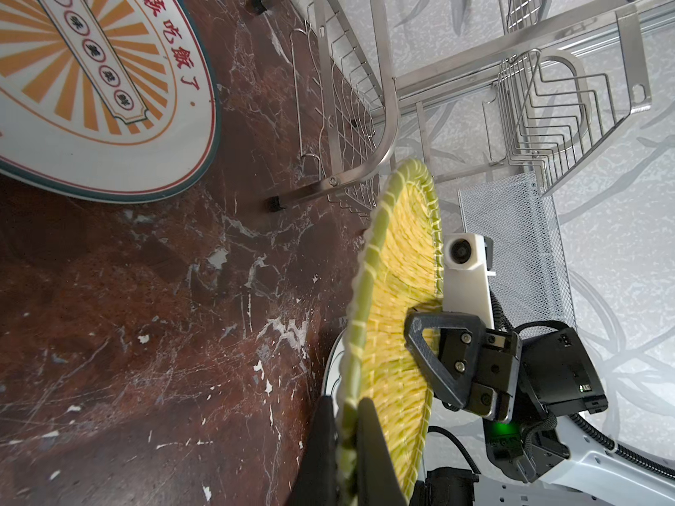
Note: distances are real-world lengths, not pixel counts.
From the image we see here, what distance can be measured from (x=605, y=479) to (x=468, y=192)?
0.577 meters

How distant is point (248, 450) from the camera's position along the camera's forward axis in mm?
243

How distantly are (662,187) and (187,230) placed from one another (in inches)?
35.20

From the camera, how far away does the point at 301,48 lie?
44.8cm

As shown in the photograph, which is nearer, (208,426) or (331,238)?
(208,426)

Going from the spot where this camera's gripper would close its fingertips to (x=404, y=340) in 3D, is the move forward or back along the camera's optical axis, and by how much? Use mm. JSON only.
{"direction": "forward", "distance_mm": 90}

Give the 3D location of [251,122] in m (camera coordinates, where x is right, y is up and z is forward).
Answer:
(-0.091, 0.131, 0.309)

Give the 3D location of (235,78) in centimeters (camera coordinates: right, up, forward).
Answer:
(-10.3, 16.6, 29.5)

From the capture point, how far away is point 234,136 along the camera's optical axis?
0.283 m

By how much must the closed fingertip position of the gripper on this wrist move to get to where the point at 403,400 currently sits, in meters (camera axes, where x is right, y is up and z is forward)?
(0.034, -0.033, 0.074)

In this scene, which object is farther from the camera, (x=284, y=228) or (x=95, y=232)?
(x=284, y=228)

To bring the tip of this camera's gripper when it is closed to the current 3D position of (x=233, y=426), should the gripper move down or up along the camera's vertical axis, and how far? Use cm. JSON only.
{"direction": "down", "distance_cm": 8.0}

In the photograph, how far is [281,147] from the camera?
0.355 metres

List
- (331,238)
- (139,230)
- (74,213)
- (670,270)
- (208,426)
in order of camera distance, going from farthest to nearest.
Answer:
(670,270)
(331,238)
(208,426)
(139,230)
(74,213)

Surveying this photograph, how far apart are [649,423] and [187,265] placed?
92.6 centimetres

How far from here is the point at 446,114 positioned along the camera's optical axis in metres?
0.755

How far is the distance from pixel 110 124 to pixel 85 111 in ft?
0.040

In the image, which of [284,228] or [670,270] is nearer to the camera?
[284,228]

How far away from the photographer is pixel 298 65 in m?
0.429

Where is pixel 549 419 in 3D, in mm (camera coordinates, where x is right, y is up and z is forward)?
(202, -149, 258)

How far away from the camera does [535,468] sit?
271mm

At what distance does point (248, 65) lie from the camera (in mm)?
317

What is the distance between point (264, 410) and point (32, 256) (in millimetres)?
197

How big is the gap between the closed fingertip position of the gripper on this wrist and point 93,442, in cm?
15.0

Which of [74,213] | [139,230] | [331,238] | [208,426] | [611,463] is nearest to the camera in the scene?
[74,213]

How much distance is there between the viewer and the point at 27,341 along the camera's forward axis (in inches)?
5.50

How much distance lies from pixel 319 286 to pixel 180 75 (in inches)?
10.09
